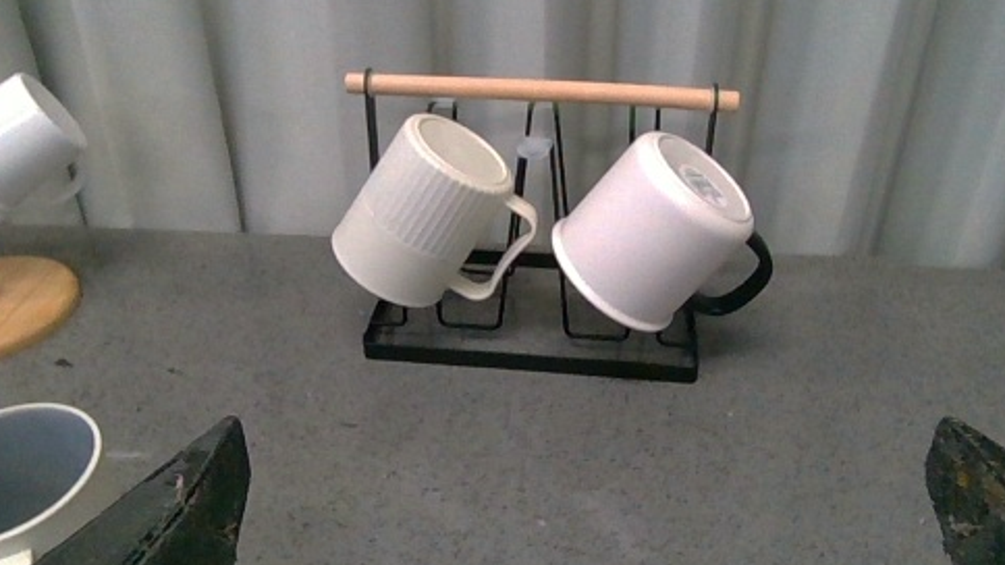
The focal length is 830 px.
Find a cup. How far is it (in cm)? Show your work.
Pixel: (426, 206)
Edges: (390, 299), (490, 146)
Span in the image = √((490 - 390)² + (299 - 146)²) = 183 px
True span ≈ 11.3 cm
Distance = focal length × true span / span in the image = 830 × 11.3 / 183 = 51.3 cm
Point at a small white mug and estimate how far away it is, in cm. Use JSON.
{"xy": [11, 138], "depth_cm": 52.9}
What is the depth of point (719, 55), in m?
0.62
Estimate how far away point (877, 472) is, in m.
0.47
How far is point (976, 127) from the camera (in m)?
0.64
